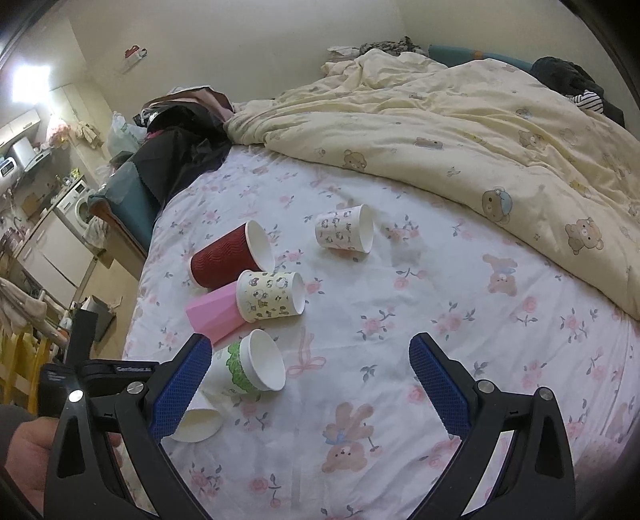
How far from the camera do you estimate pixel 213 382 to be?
9.16 inches

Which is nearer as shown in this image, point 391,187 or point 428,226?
point 428,226

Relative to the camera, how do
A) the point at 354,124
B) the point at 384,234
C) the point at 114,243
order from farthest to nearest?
the point at 114,243
the point at 354,124
the point at 384,234

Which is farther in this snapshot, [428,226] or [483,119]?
[483,119]

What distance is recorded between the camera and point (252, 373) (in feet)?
0.713

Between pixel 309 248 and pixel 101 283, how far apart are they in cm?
215.5

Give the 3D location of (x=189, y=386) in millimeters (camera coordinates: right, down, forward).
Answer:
(-50, 50, 85)

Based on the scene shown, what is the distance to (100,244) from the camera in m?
0.674

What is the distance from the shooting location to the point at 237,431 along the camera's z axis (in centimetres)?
23.3

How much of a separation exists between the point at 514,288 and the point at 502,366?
0.100 metres

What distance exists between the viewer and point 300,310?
11.97 inches

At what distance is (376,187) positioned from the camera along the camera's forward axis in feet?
1.381

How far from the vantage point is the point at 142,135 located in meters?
0.880

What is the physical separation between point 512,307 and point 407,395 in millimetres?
162

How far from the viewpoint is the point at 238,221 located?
0.501 m

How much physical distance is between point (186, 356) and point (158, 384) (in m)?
0.021

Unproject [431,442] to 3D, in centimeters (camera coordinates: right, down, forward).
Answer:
(11.5, 16.8, 16.9)

